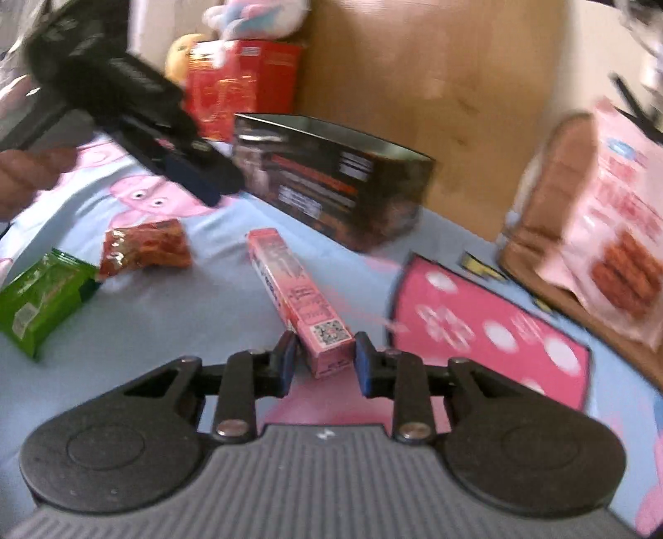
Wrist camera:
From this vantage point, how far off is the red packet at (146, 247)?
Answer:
Approximately 19 cm.
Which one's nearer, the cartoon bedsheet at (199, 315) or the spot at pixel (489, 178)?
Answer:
The cartoon bedsheet at (199, 315) is the nearer one.
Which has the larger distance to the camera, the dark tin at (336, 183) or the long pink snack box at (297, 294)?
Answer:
The dark tin is further away.
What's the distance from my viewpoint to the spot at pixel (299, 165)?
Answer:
Somewhere near 27 cm.
